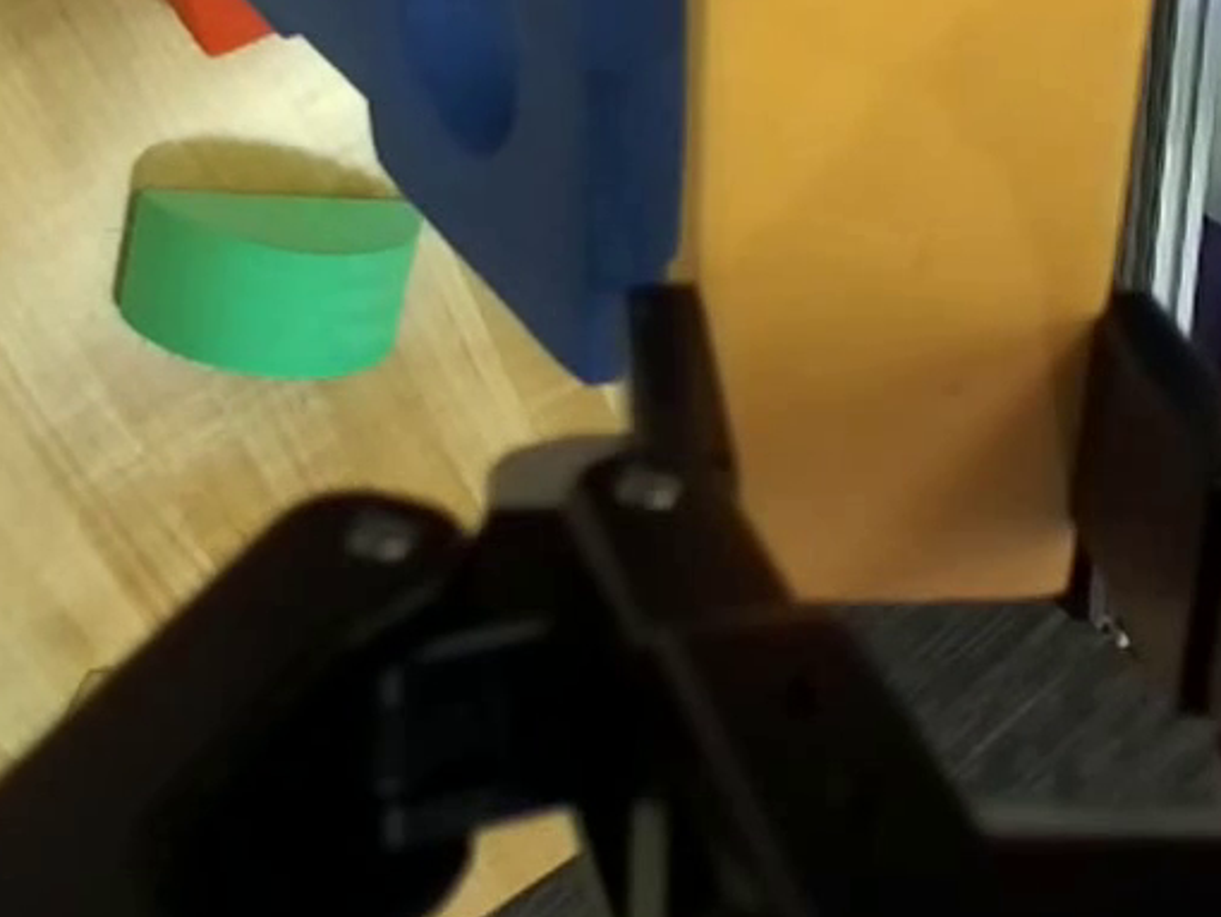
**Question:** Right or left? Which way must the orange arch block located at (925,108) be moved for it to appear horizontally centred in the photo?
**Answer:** left

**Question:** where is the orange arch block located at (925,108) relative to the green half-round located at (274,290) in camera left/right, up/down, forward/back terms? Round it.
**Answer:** right 11 cm, up 3 cm and back 29 cm

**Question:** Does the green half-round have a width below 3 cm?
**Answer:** no

